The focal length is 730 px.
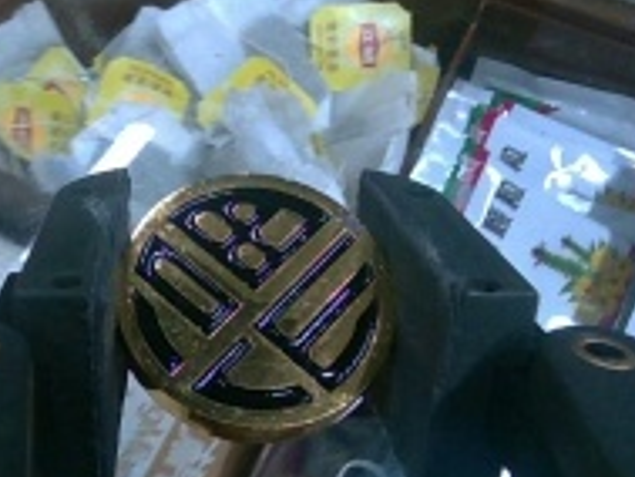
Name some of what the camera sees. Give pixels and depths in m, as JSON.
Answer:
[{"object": "round black-and-gold disc", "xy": [253, 307], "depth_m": 0.091}]

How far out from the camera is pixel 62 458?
0.077m

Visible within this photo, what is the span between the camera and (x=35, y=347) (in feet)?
0.241

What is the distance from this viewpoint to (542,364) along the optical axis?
0.256ft

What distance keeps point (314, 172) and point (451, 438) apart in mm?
115

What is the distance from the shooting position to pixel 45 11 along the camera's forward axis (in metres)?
0.206

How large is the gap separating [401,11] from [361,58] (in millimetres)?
20

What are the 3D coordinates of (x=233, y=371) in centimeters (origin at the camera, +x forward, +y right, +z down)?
(8.7, -1.0, 1.6)

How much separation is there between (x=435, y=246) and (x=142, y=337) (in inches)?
1.43

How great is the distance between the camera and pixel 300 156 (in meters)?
0.194

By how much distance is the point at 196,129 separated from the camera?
0.219 m

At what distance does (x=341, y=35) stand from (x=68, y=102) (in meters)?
0.092

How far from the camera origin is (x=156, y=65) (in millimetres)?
224

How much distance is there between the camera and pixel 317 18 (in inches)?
9.55

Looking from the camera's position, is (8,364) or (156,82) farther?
(156,82)

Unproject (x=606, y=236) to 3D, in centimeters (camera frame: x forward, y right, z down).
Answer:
(20.8, 7.4, -0.1)

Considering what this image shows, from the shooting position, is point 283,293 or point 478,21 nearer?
point 283,293
